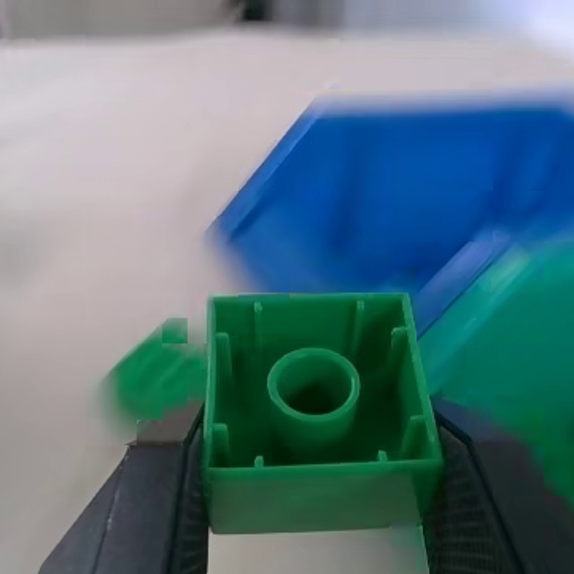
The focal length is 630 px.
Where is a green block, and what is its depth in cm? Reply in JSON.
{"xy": [287, 468], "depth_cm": 8.0}
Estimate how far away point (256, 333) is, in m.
0.097
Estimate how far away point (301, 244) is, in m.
0.264
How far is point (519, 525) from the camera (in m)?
0.064
